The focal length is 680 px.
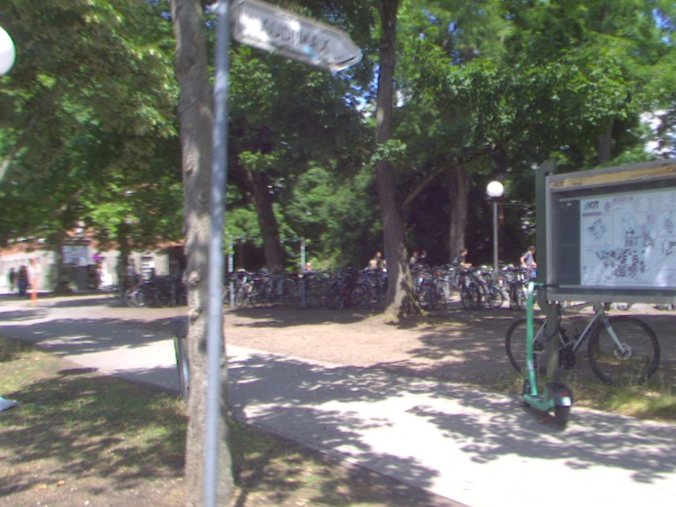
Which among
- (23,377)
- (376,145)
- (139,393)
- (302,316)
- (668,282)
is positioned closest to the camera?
(668,282)

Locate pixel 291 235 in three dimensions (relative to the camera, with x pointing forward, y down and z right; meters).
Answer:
(47.96, -1.19, -3.20)

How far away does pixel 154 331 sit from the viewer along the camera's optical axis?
14972mm

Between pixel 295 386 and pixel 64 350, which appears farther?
pixel 64 350

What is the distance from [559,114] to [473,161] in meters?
2.03

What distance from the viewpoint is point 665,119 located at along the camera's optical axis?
30738mm

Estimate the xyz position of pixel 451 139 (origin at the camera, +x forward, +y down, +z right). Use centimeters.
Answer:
(1365, -222, 231)

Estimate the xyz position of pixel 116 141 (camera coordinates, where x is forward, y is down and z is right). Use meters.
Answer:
(23.23, -3.55, -7.30)

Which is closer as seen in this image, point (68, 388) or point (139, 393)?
point (139, 393)

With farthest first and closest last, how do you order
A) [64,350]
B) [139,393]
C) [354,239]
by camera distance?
[354,239] > [64,350] > [139,393]

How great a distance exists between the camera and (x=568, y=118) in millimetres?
11998

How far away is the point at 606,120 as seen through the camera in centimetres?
1331

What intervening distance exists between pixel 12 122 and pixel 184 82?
1158 cm

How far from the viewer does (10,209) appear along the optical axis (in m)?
39.8

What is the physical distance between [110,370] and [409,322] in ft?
20.0

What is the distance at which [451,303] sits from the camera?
71.6 feet

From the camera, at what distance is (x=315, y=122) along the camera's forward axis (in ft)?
42.3

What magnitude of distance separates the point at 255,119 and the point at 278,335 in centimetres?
397

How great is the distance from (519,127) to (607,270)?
21.1 ft

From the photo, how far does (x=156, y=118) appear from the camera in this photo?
12.3 metres

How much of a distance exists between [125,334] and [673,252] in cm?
1160

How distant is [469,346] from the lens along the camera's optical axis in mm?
10445

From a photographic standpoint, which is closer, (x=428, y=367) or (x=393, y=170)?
(x=428, y=367)
